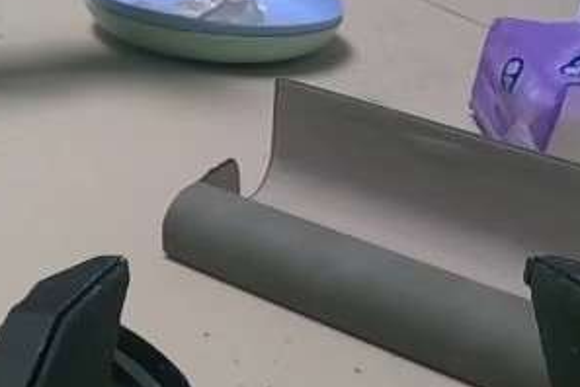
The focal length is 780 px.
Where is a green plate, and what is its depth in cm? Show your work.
Pixel: (200, 43)
Edges: (97, 25), (315, 48)
Span in the image = √((315 − 97)² + (48 − 25)²) = 219 px
Actual span ≈ 14.5 cm
Depth = focal length × actual span ÷ span in the image = 780 × 14.5 ÷ 219 = 51.6 cm
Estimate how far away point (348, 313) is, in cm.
26.4
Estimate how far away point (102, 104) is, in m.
0.419
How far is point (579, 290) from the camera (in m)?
0.108
